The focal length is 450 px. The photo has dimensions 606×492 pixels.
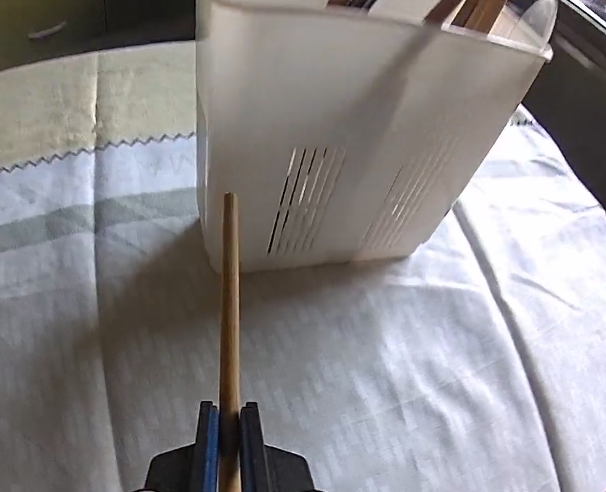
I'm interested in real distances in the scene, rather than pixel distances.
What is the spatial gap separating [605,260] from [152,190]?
38.3 centimetres

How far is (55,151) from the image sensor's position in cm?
28.0

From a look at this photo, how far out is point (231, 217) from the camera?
0.494 ft

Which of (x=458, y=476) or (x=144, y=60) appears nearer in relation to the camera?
(x=458, y=476)

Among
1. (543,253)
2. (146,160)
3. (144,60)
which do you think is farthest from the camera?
(144,60)

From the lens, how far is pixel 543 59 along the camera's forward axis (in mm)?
159

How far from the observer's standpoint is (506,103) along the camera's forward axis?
0.177 metres

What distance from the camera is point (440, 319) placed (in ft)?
0.857

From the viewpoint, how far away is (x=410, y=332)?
0.824 ft

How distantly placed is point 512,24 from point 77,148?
0.282 meters

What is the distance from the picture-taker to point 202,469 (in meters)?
0.083

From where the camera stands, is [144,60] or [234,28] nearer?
[234,28]

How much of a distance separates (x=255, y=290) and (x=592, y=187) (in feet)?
2.861

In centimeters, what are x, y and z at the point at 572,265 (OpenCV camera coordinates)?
(22.6, 0.8, 32.4)

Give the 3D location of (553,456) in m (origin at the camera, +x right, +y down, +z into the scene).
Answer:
(0.162, 0.120, 0.224)

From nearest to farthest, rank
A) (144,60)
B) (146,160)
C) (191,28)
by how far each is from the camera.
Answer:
(146,160), (144,60), (191,28)

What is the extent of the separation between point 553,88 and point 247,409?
946 millimetres

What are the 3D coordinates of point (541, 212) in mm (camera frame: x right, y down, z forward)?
(208, -35, 350)

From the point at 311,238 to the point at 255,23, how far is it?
12.9cm

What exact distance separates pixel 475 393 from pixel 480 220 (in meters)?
0.136

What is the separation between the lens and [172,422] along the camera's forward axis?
0.193m

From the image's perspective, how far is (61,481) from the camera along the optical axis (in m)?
0.162
